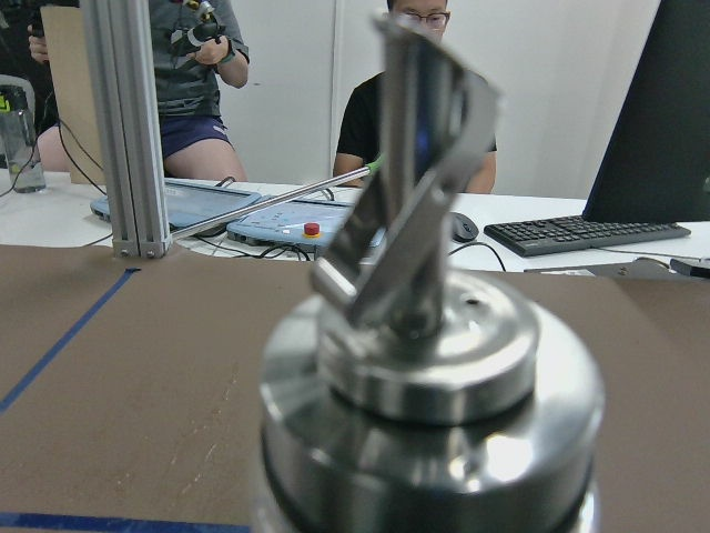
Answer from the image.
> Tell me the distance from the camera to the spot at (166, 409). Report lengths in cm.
41.0 centimeters.
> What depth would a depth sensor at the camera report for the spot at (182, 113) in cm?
157.7 centimeters.
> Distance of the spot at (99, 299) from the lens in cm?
56.0 centimeters.
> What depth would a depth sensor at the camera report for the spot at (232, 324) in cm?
52.6 centimeters.
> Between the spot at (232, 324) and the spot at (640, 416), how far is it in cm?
38.4 centimeters.
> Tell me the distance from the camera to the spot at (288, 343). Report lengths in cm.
18.3 centimeters.
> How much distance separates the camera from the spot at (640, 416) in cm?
43.0 centimeters.
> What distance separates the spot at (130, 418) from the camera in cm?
39.9 centimeters.
